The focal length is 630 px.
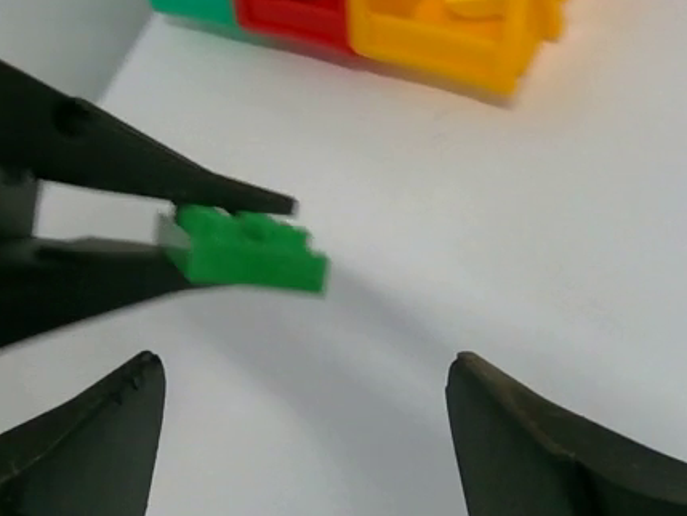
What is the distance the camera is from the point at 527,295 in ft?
1.154

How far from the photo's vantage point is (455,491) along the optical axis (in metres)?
0.335

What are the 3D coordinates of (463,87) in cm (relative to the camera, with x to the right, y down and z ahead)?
(7.8, -11.1, 41.5)

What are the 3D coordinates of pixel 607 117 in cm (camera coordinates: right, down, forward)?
(15.0, -7.9, 36.4)

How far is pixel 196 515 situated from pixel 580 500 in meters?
0.376

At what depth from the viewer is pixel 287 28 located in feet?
1.521

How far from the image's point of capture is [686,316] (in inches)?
12.32

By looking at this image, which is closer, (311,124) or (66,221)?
(311,124)

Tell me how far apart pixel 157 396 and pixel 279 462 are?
26.8 centimetres

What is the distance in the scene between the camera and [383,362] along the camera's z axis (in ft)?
1.239

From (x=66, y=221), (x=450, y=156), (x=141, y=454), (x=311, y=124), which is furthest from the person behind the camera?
(x=66, y=221)

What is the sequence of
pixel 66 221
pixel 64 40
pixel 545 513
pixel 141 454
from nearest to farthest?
pixel 545 513
pixel 141 454
pixel 66 221
pixel 64 40

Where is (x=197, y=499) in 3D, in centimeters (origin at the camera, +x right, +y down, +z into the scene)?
(-9.6, 15.9, 40.7)

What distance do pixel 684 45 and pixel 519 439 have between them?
338mm

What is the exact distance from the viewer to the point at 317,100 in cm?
47.1

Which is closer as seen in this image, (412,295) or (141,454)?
(141,454)

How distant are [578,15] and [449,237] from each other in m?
0.159

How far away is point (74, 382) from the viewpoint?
1.629ft

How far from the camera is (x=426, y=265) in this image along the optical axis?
1.266 feet

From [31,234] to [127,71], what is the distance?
1.545 ft

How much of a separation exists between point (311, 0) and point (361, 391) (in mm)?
304

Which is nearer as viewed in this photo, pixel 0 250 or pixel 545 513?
pixel 545 513

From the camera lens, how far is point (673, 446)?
0.297 m
